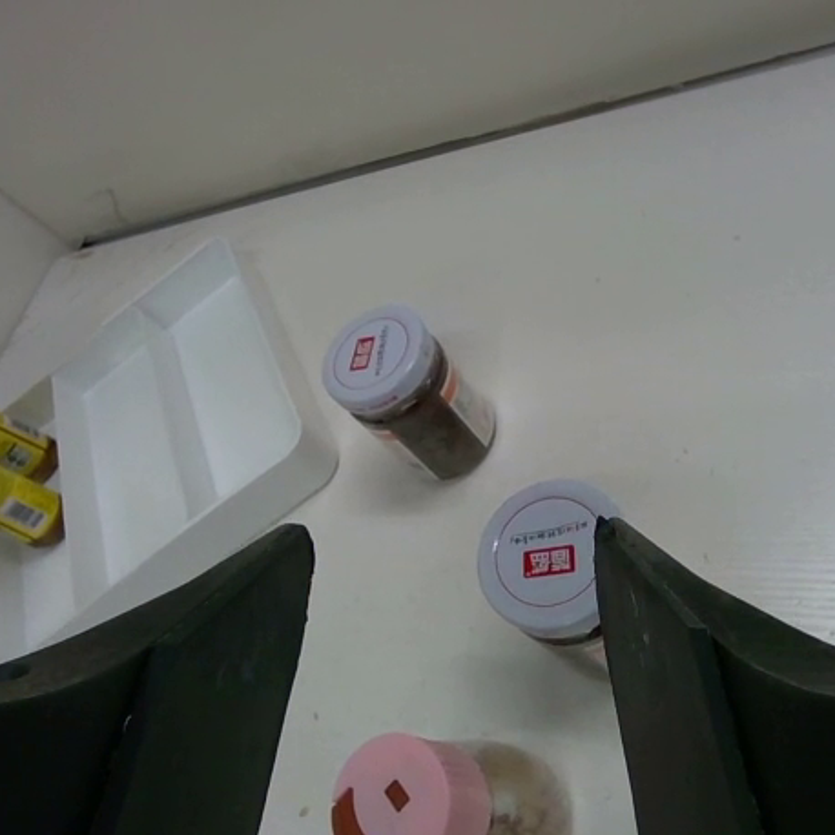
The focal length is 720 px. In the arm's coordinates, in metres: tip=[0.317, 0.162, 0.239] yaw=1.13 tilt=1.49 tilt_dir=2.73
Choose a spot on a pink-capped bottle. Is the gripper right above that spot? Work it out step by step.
Pink-capped bottle: pixel (423, 806)
Spot straight below the gripper: (677, 745)
Offset right in the picture ≈ -0.066 m
Offset up in the picture ≈ -0.032 m
Picture right, in the arm's axes = (cos(yaw), sin(yaw)) = (cos(1.13), sin(1.13)) = (0.427, 0.904)
Picture up, in the arm's axes = (-sin(yaw), cos(yaw)) = (-0.904, 0.427)
Move = offset right × picture right + offset up × picture up = -0.066 × (0.427, 0.904) + (-0.032) × (-0.904, 0.427) = (0.001, -0.073) m
Target = tip + move = (0.317, 0.162) + (0.001, -0.073) = (0.318, 0.089) m
Distance to move = √(0.001² + (-0.073)²) = 0.073 m
Lined up (within 0.02 m)? 0.073 ≥ 0.02, so no
